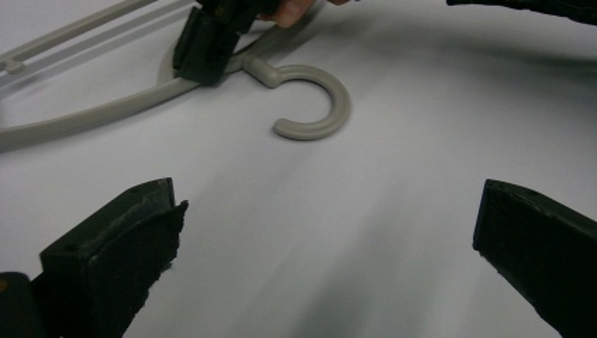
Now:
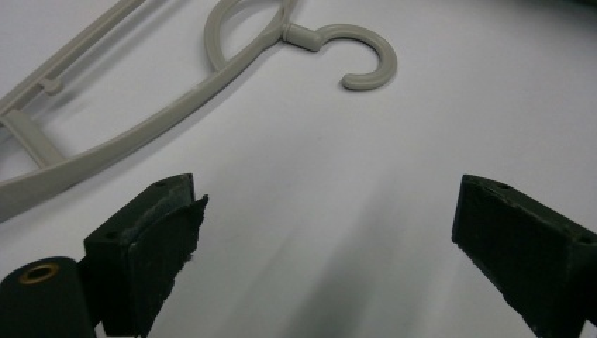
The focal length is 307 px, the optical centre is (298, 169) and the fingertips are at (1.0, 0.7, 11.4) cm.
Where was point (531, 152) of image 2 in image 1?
[530, 167]
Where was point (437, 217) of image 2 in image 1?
[445, 224]
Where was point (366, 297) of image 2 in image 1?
[370, 304]
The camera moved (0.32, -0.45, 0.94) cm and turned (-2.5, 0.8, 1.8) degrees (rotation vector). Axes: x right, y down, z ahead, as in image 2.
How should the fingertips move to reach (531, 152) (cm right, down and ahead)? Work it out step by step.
Same point in image 1: (530, 167)
Lens distortion: small
Without the rotation = (530, 167) rotated by (2.5, -0.8, -1.8) degrees = (523, 147)
Disparity in x = 523 − 531 = -8 px, too small to triangulate
Estimated depth ≈ 18.7 cm
Right of the camera ≈ 14.4 cm
Down from the camera ≈ -1.0 cm
From the fingertips = (right, down, depth) − fingertips = (14.4, -1.0, 18.7) − (1.0, 0.7, 11.4) = (13.4, -1.7, 7.3) cm
Between the fingers? no
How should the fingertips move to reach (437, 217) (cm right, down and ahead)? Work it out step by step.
Same point in image 1: (445, 224)
Lens distortion: small, but the point shifts too little to triangulate reliably
Estimated depth ≈ 16.1 cm
Right of the camera = (x − centre x) × depth / focal length = (437 − 298) × 16.1 / 307 = 7.3 cm
Down from the camera = (y − centre y) × depth / focal length = (217 − 169) × 16.1 / 307 = 2.5 cm
From the fingertips = (right, down, depth) − fingertips = (7.3, 2.5, 16.1) − (1.0, 0.7, 11.4) = (6.3, 1.8, 4.7) cm
Between the fingers? no
